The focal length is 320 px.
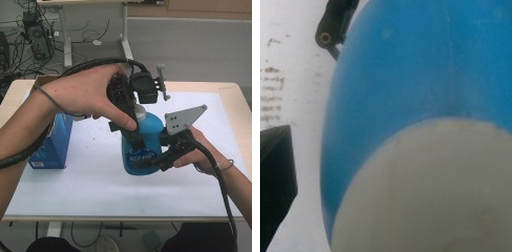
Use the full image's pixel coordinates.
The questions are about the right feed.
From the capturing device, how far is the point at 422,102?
0.212 feet

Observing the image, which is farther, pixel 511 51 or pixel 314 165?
pixel 314 165

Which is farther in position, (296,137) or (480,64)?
(296,137)

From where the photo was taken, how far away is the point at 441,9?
0.079 metres

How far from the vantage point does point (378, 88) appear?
6.9 centimetres

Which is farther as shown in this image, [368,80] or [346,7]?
[346,7]

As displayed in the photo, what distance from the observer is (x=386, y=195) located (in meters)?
0.054

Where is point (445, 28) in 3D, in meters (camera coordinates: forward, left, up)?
(0.071, -0.014, 0.022)

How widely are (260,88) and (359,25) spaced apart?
1.051 ft

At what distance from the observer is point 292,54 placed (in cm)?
37.1

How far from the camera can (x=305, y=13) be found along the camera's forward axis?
14.51 inches

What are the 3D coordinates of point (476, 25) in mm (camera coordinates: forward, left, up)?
(71, -21, 23)

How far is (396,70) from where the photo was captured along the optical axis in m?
0.069

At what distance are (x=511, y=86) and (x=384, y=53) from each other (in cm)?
3.2

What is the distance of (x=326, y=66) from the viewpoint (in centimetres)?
37.0

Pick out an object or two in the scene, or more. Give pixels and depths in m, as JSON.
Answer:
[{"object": "white cap", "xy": [461, 210], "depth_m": 0.051}]

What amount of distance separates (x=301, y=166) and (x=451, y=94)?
330 millimetres
